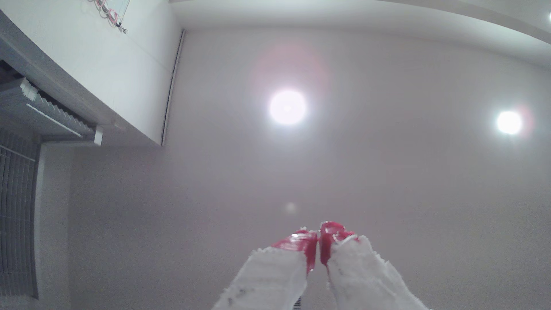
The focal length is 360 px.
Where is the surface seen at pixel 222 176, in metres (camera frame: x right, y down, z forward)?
(-0.144, 0.030, 0.749)

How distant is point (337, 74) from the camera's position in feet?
2.572

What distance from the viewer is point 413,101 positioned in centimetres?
76.5

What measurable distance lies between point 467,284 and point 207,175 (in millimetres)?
646

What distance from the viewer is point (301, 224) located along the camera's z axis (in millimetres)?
722

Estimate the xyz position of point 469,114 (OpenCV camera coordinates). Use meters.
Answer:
(0.439, -0.116, 0.754)

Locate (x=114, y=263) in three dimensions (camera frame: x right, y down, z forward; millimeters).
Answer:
(-422, 244, 724)

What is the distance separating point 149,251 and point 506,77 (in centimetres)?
101.6

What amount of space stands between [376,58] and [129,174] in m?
0.647

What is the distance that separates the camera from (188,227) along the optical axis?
732mm

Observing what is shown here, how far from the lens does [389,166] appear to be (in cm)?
73.7

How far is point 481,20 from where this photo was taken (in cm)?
67.2

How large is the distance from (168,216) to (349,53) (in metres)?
0.558

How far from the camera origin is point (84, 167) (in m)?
0.774

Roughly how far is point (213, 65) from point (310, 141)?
0.968 feet

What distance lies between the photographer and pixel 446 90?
76.9cm

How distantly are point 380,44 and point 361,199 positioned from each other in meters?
0.381

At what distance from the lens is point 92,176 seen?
0.769 m
